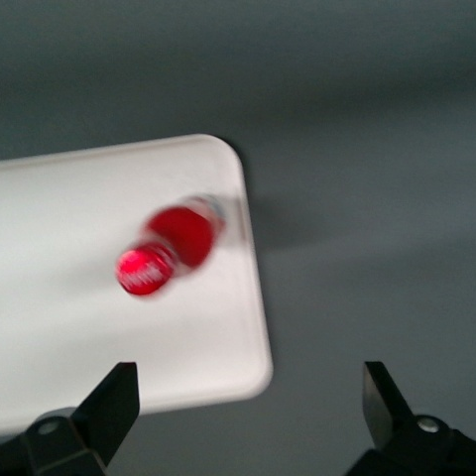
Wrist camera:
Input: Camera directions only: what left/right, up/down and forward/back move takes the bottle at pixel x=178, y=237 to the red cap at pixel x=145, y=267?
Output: Left by 1.3 cm, down by 1.8 cm and back by 2.9 cm.
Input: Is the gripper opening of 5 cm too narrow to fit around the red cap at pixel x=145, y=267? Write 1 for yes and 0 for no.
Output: 0
